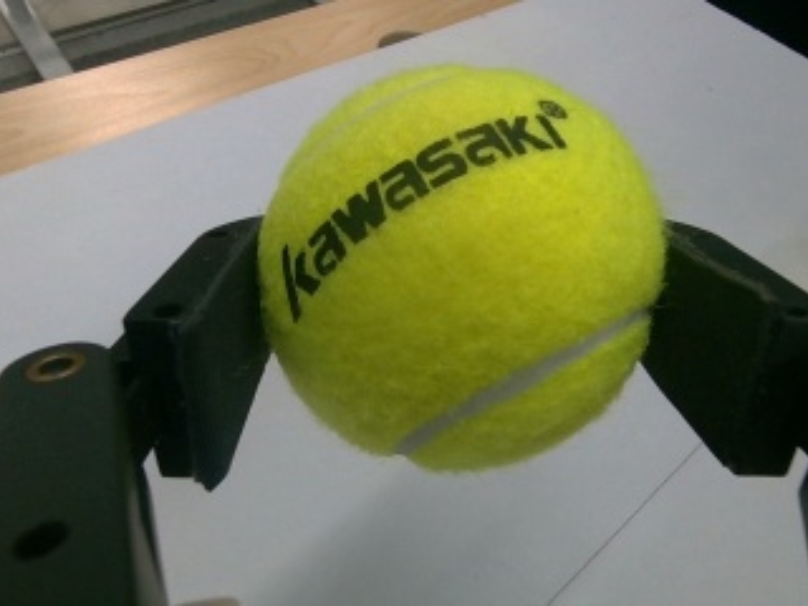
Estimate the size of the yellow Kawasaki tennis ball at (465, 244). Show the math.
Physical size ≈ 5.2 cm
Endpoints: (405, 456), (515, 73)
Size in pixels = √((515 - 405)² + (456 - 73)²) = 398 px
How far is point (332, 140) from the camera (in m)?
0.071
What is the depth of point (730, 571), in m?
0.198
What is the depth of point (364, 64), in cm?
35.1
